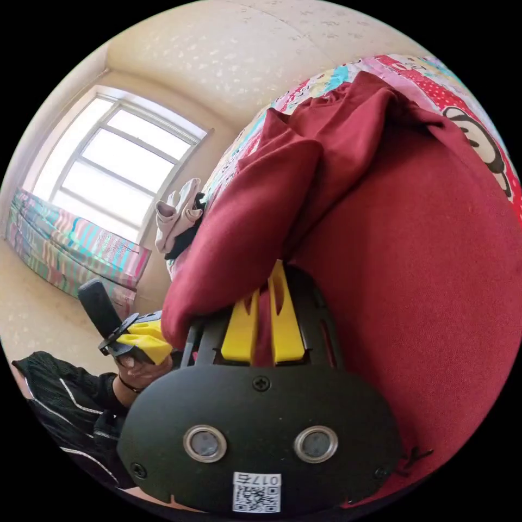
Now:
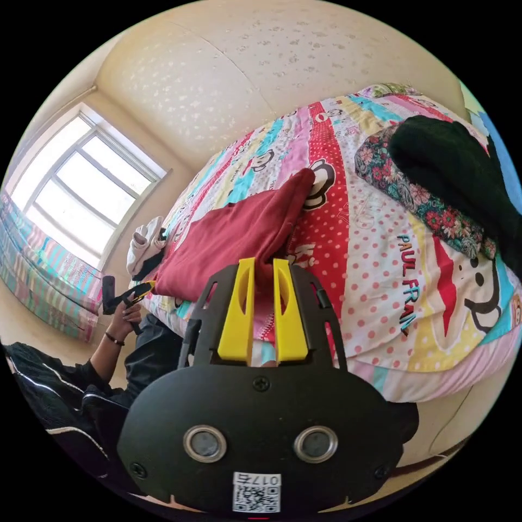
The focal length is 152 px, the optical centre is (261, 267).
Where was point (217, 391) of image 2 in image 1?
on the gripper
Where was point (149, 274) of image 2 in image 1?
[182, 253]
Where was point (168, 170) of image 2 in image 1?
[208, 130]
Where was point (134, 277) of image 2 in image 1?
[166, 256]
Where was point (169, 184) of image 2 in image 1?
[210, 144]
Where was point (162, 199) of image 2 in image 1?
[203, 162]
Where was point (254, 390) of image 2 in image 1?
on the gripper
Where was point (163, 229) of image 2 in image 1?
[201, 195]
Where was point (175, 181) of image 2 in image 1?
[218, 140]
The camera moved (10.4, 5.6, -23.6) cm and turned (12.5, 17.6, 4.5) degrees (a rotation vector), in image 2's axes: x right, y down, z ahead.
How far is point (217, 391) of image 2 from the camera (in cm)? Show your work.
In image 1: it moves with the camera, so can't triangulate
Depth: about 4.1 cm
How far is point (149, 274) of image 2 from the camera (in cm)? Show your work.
In image 1: (182, 253)
Lens distortion: too large to triangulate
Depth: about 73.3 cm
